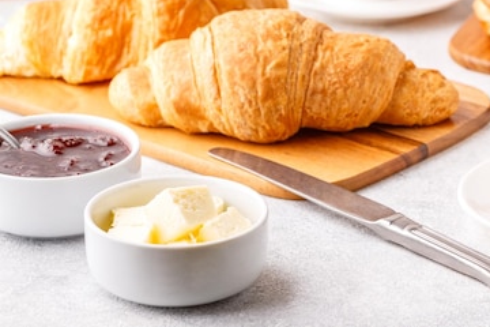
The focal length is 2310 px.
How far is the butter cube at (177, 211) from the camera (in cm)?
97.0
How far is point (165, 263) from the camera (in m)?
0.964
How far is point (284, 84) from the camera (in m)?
1.104
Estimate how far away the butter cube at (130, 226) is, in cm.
97.5
